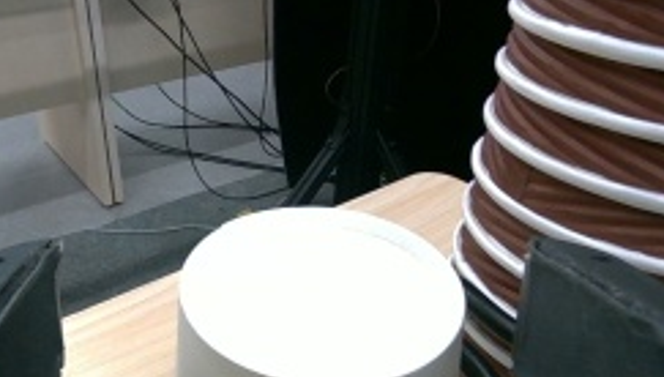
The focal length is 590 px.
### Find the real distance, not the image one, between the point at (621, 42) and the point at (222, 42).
157 centimeters.

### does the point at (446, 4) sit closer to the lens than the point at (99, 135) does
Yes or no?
Yes.

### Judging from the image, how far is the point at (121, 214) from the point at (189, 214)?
19 centimeters.

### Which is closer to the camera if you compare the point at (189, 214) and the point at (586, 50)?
The point at (586, 50).

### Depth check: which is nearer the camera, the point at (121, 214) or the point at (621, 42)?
The point at (621, 42).

